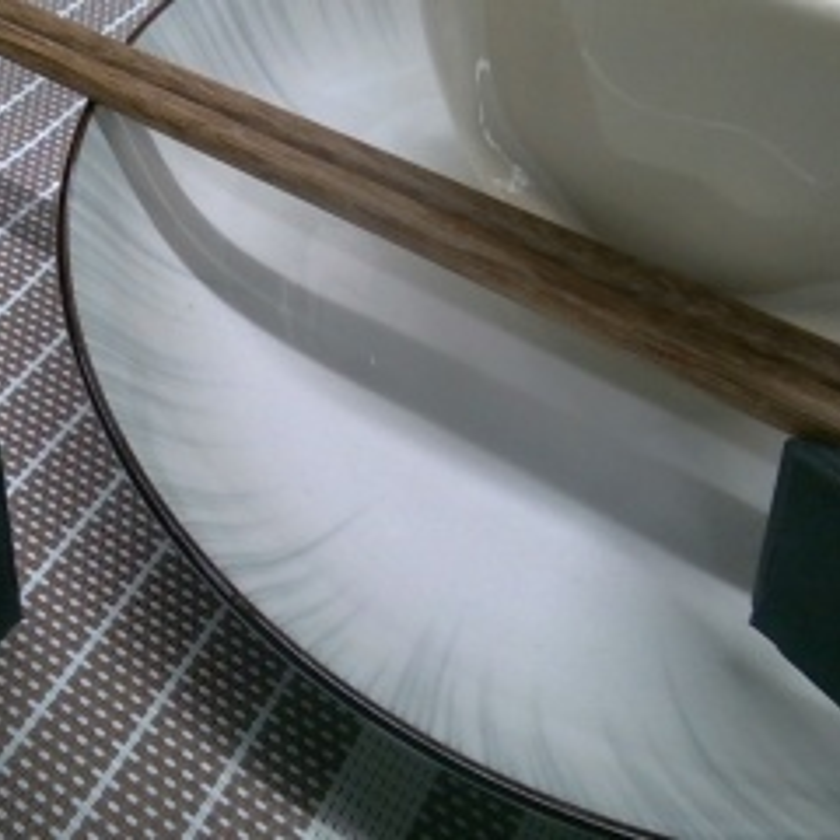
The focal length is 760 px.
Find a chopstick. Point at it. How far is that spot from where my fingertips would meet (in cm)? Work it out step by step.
Where the fingertips would meet: pixel (373, 463), depth ≈ 11.2 cm
Chopstick: pixel (824, 393), depth ≈ 7.7 cm
Forward = object depth - fingertip depth = 7.7 - 11.2 = -3.5 cm
Right of the fingertips ≈ 4.3 cm
Down from the fingertips ≈ -0.9 cm
Straight-line distance = √(forward² + right² + down²) = √((-3.5)² + 4.3² + (-0.9)²) = 5.6 cm
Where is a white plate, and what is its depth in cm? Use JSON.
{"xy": [467, 502], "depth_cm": 11.1}
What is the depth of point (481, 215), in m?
0.100
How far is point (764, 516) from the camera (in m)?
0.111
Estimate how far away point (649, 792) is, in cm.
7.6
